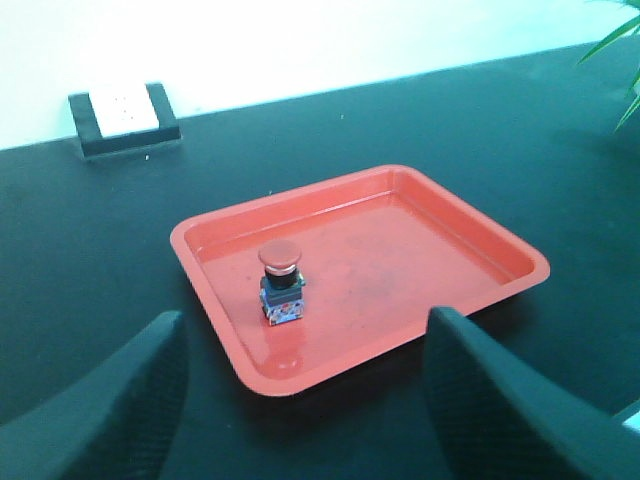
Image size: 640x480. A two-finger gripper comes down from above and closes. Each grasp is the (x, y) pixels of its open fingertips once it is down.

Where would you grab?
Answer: [[251, 282], [308, 272]]

